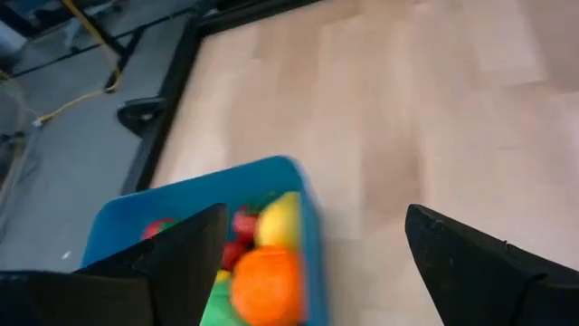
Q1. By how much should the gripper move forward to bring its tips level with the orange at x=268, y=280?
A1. 3.9 centimetres

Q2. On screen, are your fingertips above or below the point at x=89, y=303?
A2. above

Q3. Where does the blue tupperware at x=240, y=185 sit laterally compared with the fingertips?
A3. left by 5.0 centimetres

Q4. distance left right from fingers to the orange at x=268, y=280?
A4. left by 2.4 centimetres

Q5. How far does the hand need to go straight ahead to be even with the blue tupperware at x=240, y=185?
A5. 10.7 centimetres

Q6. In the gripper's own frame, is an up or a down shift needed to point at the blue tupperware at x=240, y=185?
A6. down

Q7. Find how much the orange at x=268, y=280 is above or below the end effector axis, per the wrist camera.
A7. down by 6.4 centimetres

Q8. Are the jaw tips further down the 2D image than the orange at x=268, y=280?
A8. no

